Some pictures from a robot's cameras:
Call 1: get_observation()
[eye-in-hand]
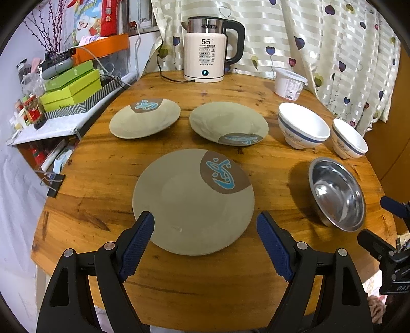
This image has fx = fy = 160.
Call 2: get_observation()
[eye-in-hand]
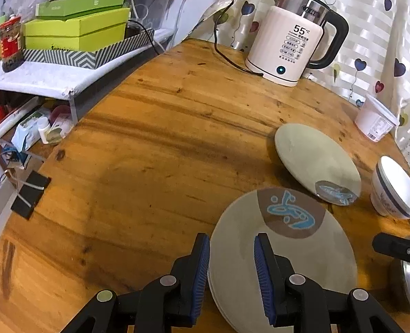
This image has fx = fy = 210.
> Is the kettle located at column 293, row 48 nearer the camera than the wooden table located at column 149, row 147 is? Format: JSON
{"result": false}
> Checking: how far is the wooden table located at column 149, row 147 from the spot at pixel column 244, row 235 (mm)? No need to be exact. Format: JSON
{"result_mm": 140}
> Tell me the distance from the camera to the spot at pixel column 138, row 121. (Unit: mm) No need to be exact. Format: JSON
{"result_mm": 258}
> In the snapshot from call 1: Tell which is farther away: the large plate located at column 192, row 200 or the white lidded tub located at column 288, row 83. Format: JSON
{"result": "white lidded tub"}
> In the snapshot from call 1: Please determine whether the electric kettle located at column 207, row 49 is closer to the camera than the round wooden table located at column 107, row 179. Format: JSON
{"result": false}
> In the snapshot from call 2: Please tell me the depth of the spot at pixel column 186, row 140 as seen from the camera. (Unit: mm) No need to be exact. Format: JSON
{"result_mm": 252}
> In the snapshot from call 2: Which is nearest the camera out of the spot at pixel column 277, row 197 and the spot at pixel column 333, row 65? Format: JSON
{"result": "spot at pixel column 277, row 197"}
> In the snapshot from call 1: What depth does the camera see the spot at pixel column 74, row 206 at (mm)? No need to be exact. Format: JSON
{"result_mm": 178}
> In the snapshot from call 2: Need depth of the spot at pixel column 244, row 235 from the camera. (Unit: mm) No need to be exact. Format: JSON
{"result_mm": 167}
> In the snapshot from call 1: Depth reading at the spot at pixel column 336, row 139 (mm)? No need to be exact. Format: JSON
{"result_mm": 247}
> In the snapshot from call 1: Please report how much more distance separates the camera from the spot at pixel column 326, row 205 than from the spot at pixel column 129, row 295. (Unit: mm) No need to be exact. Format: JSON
{"result_mm": 75}
